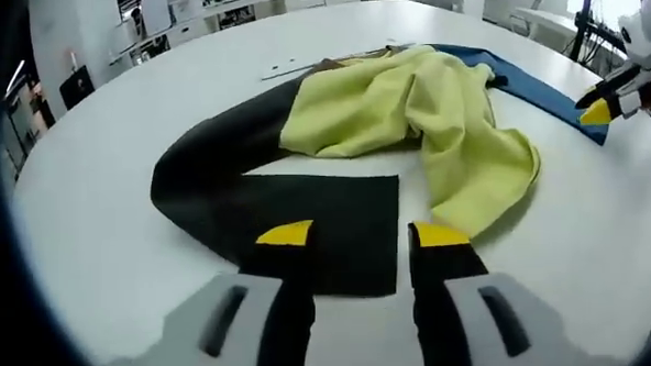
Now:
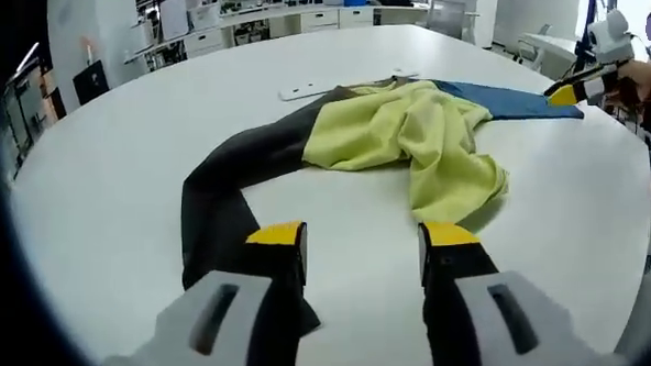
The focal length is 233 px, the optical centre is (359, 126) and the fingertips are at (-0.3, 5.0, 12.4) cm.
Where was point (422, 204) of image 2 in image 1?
[447, 196]
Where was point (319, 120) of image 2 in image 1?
[300, 96]
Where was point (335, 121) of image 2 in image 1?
[321, 96]
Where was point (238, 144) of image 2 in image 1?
[204, 130]
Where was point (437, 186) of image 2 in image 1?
[462, 171]
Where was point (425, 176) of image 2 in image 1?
[449, 158]
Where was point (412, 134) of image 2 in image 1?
[422, 105]
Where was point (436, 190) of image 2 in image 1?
[461, 177]
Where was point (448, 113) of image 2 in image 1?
[463, 77]
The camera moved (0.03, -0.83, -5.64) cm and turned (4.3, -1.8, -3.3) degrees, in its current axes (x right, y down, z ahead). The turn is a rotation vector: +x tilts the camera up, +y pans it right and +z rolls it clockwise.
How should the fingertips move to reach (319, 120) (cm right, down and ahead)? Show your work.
Match in image 1: (300, 96)
Lens distortion: small
With the camera's turn undone = (300, 96) rotated by (-4.3, 1.8, 3.3) degrees = (309, 111)
Shift in x = 309 − 319 = -10 px
Pixels from centre = 309 − 359 = -50 px
Depth = (focal length × move right − pixels from centre × move ahead) / shift = (233 × 0.03 − (-50) × (-5.64)) / (-10) = (6.99 − 282) / (-10) = -275.01 / (-10) = 27.5 cm
Right of the camera = (x − centre x) × depth / focal length = (319 − 359) × 27.5 / 233 = -4.7 cm
Down from the camera = (y − centre y) × depth / focal length = (120 − 126) × 27.5 / 233 = -0.7 cm
Offset = (right, down, depth) − fingertips = (-4.7, -0.7, 27.5) − (-0.3, 5.0, 12.4) = (-4.4, -5.7, 15.1) cm
Between the fingers? no
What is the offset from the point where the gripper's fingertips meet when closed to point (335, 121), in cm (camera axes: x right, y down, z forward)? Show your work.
Match in image 1: (321, 96)
Lens distortion: small
With the camera's turn undone = (321, 96) rotated by (-4.3, 1.8, 3.3) degrees = (330, 112)
Shift in y = 112 − 121 = -9 px, too small to triangulate
Depth ≈ 28.4 cm
Right of the camera = (x − centre x) × depth / focal length = (335 − 359) × 28.4 / 233 = -2.9 cm
Down from the camera = (y − centre y) × depth / focal length = (121 − 126) × 28.4 / 233 = -0.6 cm
Offset = (right, down, depth) − fingertips = (-2.9, -0.6, 28.4) − (-0.3, 5.0, 12.4) = (-2.6, -5.6, 16.0) cm
Between the fingers? no
